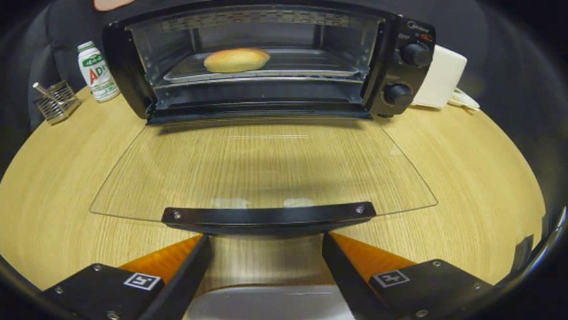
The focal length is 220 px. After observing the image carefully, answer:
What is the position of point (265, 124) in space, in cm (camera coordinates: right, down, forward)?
(-2.6, -5.7, 29.9)

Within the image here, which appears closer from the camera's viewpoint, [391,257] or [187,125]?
[391,257]

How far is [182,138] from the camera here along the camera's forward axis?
27.6 centimetres

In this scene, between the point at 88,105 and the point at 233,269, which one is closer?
the point at 233,269

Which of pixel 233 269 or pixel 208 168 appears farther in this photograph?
pixel 208 168

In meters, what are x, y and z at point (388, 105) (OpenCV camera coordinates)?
(0.137, -0.081, 0.253)

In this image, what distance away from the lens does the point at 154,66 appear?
236 mm

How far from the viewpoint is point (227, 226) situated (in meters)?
0.14

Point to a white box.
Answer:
[441,78]

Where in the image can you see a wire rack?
(56, 100)

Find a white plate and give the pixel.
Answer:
[274,318]

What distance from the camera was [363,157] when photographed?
263 millimetres

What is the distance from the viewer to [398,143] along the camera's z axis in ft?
0.94

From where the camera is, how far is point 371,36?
19.8 cm

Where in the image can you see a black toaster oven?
(261, 59)

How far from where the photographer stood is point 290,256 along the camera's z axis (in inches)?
6.82

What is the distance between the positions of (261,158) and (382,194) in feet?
0.49

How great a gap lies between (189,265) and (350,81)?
0.891 feet

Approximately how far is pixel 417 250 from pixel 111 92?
656mm

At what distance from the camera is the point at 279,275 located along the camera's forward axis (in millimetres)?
160

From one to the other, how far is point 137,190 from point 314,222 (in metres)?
0.20
